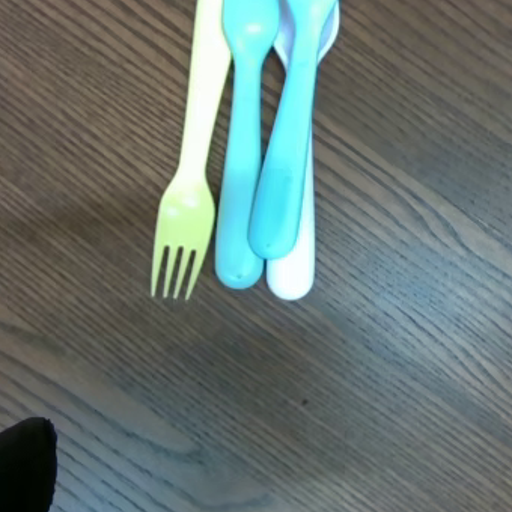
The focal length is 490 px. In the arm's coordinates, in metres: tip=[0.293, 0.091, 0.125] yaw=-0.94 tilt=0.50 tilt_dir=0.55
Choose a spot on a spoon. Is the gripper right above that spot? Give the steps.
Spoon: at (291, 268)
Where the gripper would land: (283, 355)
Error right in the picture ~ 0.003 m
Error up in the picture ~ 0.040 m
Picture right, in the arm's axes = (cos(yaw), sin(yaw)) = (cos(-0.94), sin(-0.94)) = (0.590, -0.808)
Picture up, in the arm's axes = (-sin(yaw), cos(yaw)) = (0.808, 0.590)
Move = error right * picture right + error up * picture up = 0.003 * (0.590, -0.808) + 0.040 * (0.808, 0.590) = (0.034, 0.021) m
New position = tip + move = (0.293, 0.091) + (0.034, 0.021) = (0.327, 0.112) m
Distance to move = sqrt(0.034**2 + 0.021**2) = 0.040 m
Lined up (within 0.02 m)? 0.040 >= 0.02, so no
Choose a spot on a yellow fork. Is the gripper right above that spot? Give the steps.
Yellow fork: at (187, 211)
Where the gripper would land: (283, 355)
Error right in the picture ~ -0.045 m
Error up in the picture ~ 0.066 m
Picture right, in the arm's axes = (cos(yaw), sin(yaw)) = (cos(-0.94), sin(-0.94)) = (0.590, -0.808)
Picture up, in the arm's axes = (-sin(yaw), cos(yaw)) = (0.808, 0.590)
Move = error right * picture right + error up * picture up = -0.045 * (0.590, -0.808) + 0.066 * (0.808, 0.590) = (0.027, 0.075) m
New position = tip + move = (0.293, 0.091) + (0.027, 0.075) = (0.320, 0.166) m
Distance to move = sqrt(0.027**2 + 0.075**2) = 0.080 m
Lined up (within 0.02 m)? 0.080 >= 0.02, so no
